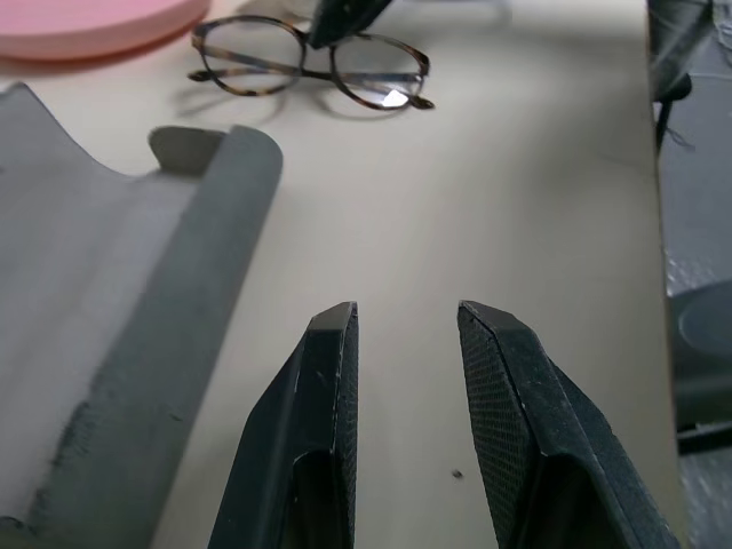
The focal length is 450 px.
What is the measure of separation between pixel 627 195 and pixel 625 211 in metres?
0.011

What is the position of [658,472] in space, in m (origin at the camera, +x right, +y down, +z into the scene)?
(0.078, 0.053, 0.119)

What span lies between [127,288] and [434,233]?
11.7 centimetres

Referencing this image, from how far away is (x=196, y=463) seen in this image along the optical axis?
0.407ft

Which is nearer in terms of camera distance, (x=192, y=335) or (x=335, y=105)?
(x=192, y=335)

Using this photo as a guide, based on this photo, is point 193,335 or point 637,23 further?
point 637,23

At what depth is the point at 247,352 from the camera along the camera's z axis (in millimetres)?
147

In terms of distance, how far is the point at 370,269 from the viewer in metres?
0.168

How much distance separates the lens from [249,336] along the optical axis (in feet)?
0.494

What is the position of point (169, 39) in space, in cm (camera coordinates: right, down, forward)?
(-12.9, -15.5, 29.2)

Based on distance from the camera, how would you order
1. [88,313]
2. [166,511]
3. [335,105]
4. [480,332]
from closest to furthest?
[480,332] → [166,511] → [88,313] → [335,105]

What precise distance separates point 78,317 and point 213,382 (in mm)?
59

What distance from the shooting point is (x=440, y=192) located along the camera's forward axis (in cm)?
19.4

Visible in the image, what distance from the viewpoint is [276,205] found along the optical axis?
0.628 feet

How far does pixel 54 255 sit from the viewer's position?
0.175 metres

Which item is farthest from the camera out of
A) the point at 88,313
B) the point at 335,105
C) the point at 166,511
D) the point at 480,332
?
the point at 335,105

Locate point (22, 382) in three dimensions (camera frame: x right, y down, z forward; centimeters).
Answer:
(-11.0, 3.4, 14.2)

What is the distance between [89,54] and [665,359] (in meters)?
0.330

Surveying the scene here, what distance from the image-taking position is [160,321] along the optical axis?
125mm

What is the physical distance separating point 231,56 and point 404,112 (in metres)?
0.122

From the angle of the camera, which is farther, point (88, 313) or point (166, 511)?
point (88, 313)

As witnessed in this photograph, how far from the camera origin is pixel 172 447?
0.117 m
